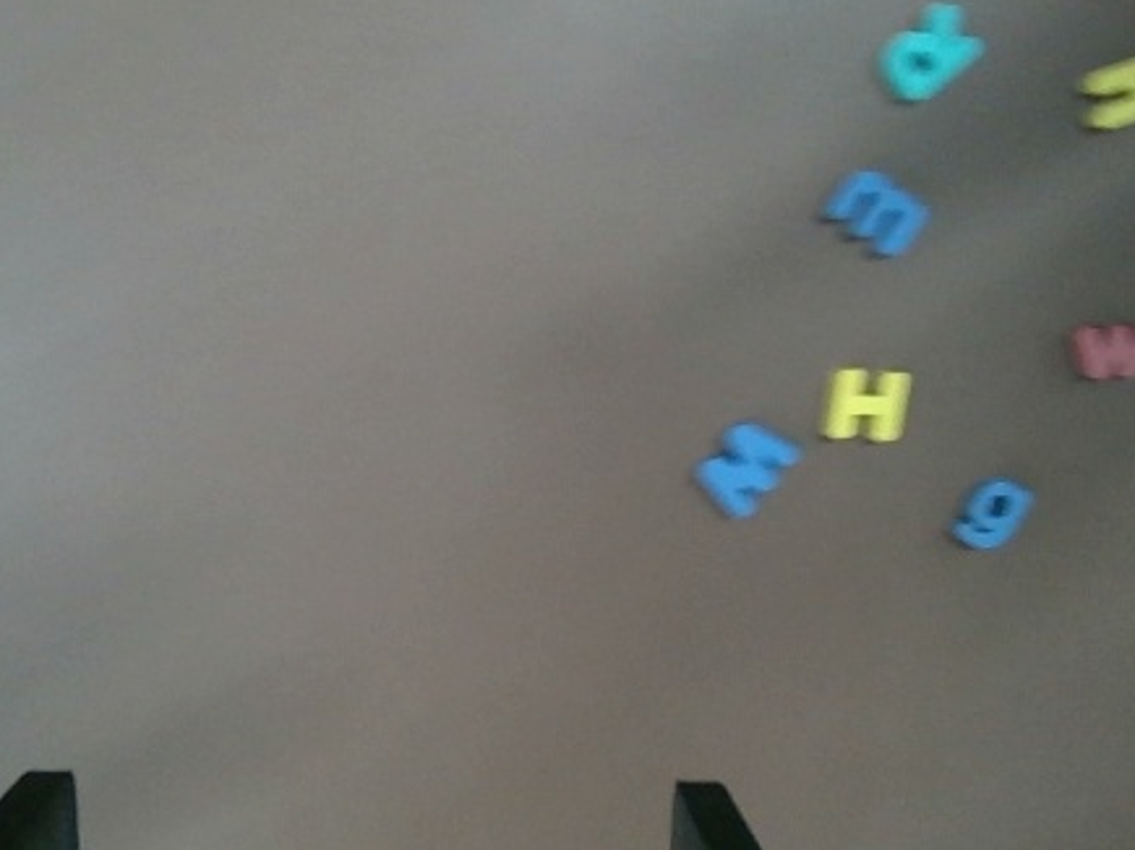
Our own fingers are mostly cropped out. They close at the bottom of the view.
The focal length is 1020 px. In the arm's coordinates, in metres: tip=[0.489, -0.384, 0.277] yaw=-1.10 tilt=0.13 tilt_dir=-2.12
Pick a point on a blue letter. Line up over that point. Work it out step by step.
Blue letter: pixel (739, 475)
Spot straight below the gripper: (370, 460)
Offset right in the picture ~ 0.163 m
Offset up in the picture ~ -0.011 m
Picture right, in the arm's axes = (cos(yaw), sin(yaw)) = (cos(-1.10), sin(-1.10)) = (0.454, -0.891)
Picture up, in the arm's axes = (-sin(yaw), cos(yaw)) = (0.891, 0.454)
Move = offset right * picture right + offset up * picture up = 0.163 * (0.454, -0.891) + (-0.011) * (0.891, 0.454) = (0.064, -0.150) m
Target = tip + move = (0.489, -0.384) + (0.064, -0.150) = (0.553, -0.534) m
Length of the move = sqrt(0.064**2 + (-0.150)**2) = 0.163 m
Already lined up (within 0.02 m)? 0.163 >= 0.02, so no
